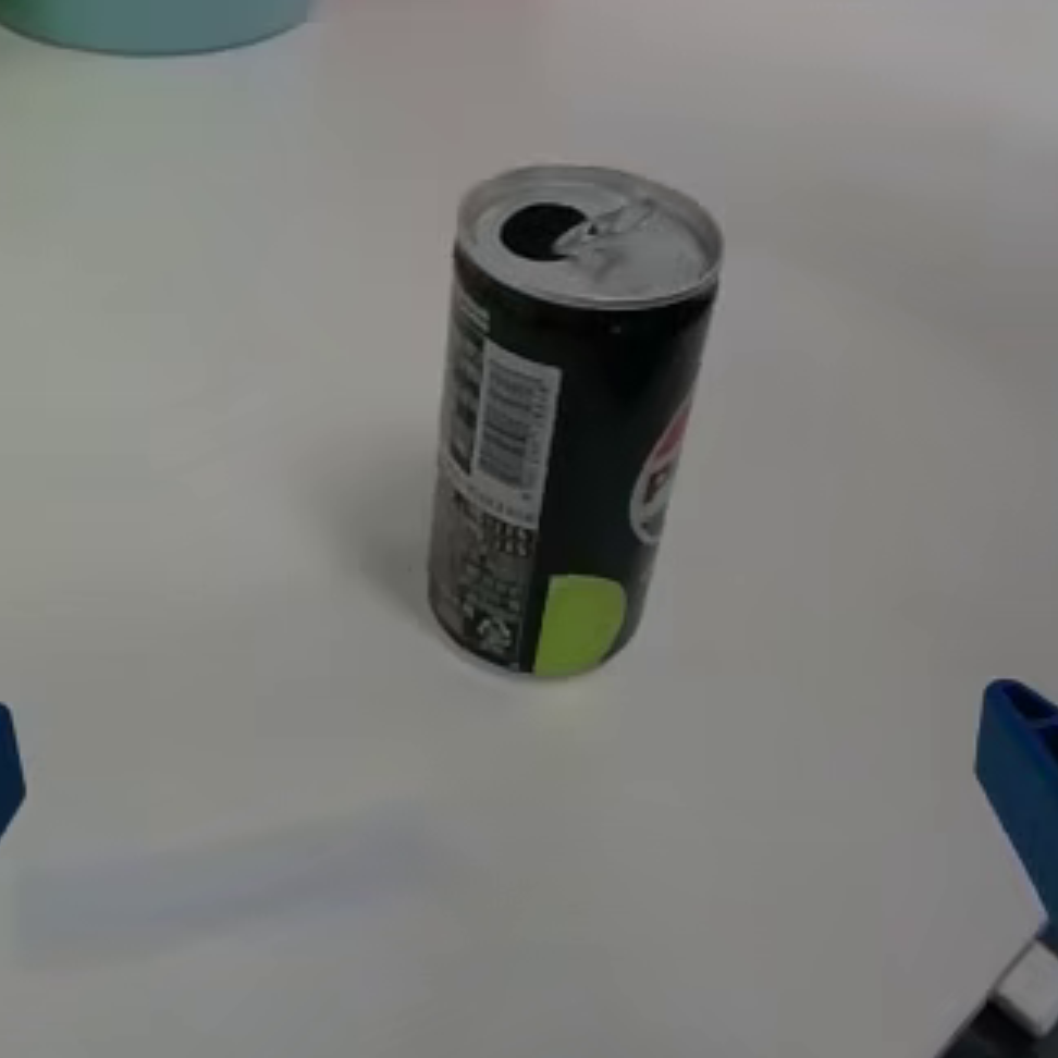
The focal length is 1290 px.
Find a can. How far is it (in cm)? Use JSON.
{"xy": [576, 422], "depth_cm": 24.5}
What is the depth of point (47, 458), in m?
0.33
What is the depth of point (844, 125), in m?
0.55
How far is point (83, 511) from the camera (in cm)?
31.7
